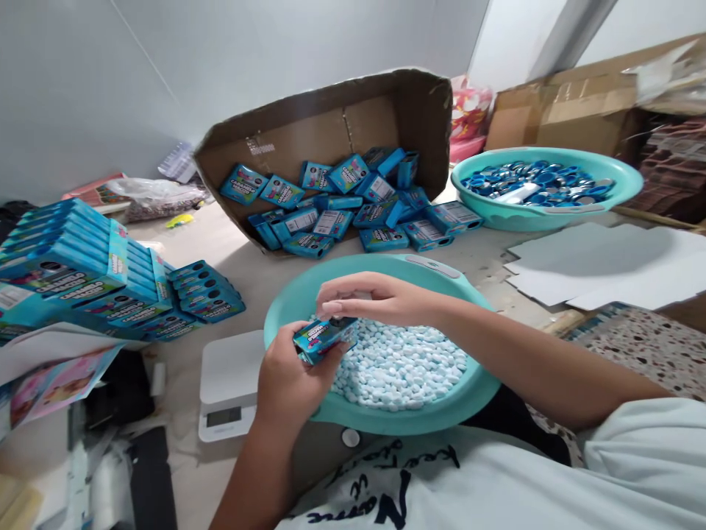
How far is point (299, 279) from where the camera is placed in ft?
1.242

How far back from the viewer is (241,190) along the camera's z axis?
1.658 ft

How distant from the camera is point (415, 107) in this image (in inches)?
21.49

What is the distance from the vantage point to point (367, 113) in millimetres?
566

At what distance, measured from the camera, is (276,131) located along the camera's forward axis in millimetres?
491

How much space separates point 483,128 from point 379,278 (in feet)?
5.185

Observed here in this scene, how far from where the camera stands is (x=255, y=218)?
0.535m

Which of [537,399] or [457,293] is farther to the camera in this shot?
[457,293]

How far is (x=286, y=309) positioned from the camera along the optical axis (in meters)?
0.354

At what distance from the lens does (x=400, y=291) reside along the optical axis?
22.9 cm

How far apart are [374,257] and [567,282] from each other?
35.7 cm

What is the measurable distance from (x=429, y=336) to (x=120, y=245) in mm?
547

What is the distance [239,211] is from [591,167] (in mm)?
795

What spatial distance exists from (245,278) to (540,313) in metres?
0.581

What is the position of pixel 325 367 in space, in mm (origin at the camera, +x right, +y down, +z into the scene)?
(-32, 150, 257)

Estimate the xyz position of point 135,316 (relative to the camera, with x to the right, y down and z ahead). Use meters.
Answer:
(-0.364, 0.114, 0.337)

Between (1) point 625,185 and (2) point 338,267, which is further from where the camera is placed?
(1) point 625,185

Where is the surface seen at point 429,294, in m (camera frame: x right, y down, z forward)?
(0.070, 0.037, 0.239)

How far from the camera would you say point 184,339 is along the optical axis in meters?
0.431

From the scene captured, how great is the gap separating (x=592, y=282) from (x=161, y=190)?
3.578 feet

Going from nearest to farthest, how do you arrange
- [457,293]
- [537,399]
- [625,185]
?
[537,399] < [457,293] < [625,185]

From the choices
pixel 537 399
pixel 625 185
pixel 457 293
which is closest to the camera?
pixel 537 399
